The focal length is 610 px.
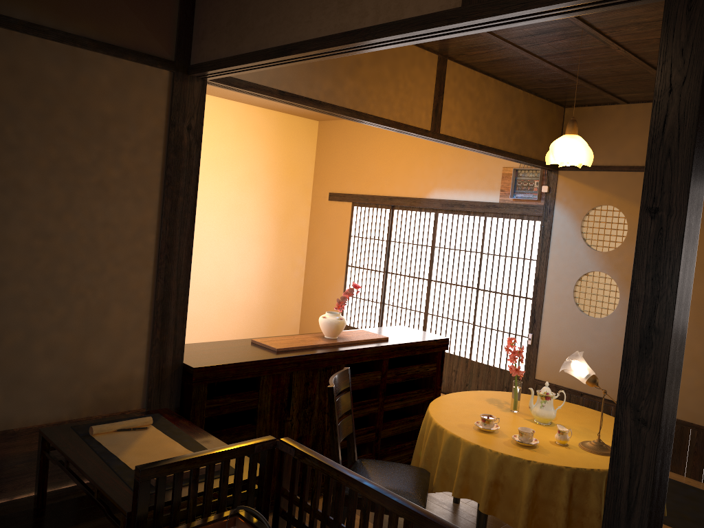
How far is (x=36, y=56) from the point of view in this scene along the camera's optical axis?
101 inches

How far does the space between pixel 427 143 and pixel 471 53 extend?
8.60ft

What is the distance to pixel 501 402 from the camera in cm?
402

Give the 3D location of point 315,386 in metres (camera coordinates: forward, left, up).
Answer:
(3.75, 0.23, -0.86)

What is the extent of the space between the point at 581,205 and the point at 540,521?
332 cm

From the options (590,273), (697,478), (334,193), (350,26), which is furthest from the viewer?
(334,193)

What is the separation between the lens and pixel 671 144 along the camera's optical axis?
142cm

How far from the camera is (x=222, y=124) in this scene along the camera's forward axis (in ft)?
23.7

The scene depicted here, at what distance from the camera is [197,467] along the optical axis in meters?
2.12

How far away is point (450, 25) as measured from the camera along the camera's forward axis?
6.22 ft

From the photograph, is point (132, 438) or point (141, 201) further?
point (141, 201)

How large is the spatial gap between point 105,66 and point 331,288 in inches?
214

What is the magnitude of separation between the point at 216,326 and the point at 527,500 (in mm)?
5141

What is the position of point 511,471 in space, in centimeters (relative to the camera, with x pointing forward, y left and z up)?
(307, -81, -113)

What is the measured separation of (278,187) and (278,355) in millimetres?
4589

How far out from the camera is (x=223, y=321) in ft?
24.7

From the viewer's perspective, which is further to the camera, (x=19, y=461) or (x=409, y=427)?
(x=409, y=427)

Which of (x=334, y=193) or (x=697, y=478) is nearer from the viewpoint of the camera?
(x=697, y=478)

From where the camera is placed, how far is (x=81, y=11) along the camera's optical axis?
8.78ft

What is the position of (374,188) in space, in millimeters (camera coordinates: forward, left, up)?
(7481, -274, 716)

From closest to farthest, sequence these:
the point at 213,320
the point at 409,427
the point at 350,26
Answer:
the point at 350,26, the point at 409,427, the point at 213,320

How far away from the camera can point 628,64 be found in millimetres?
4209

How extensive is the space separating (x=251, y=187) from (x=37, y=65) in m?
5.05
